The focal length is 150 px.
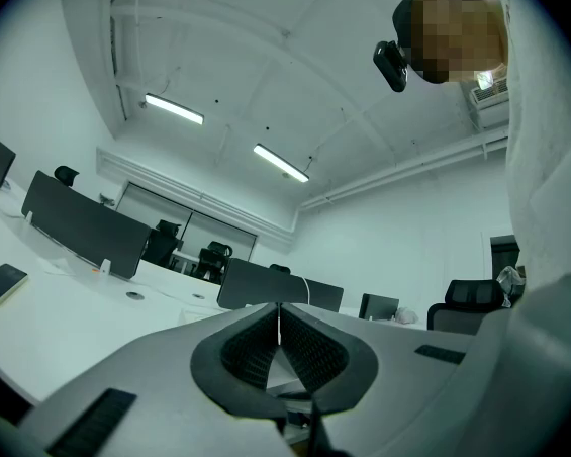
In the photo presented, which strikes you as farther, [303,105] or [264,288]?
[303,105]

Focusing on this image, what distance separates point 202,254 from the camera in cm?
257.0

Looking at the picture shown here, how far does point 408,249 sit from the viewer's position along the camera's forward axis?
6.420 ft

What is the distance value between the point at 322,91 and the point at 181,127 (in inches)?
123.39

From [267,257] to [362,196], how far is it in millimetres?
2783

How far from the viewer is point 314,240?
3.731 m

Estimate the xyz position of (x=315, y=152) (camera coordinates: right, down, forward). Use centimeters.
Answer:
(63.4, -157.7, 294.4)

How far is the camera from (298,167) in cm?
353.8

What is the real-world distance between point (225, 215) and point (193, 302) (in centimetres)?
316.0

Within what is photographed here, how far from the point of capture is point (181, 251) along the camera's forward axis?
122.21 inches

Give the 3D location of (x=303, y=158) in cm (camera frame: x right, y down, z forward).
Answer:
(41.3, -156.8, 322.3)

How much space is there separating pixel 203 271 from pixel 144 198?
2379 millimetres

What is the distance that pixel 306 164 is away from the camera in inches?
132.67

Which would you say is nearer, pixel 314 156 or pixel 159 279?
pixel 159 279

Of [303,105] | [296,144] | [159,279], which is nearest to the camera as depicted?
[159,279]

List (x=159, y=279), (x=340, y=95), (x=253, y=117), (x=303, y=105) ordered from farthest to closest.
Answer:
(x=253, y=117) > (x=303, y=105) > (x=340, y=95) > (x=159, y=279)

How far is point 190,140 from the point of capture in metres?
3.072

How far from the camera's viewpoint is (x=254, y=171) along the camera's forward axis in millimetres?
3955

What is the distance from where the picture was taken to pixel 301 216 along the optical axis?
456.7 centimetres

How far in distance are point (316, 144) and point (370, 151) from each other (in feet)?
3.391

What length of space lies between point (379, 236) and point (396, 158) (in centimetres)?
149.9

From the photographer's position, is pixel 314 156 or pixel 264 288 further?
pixel 314 156

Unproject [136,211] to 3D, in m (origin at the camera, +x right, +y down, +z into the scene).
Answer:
(-3.448, -0.403, 2.660)
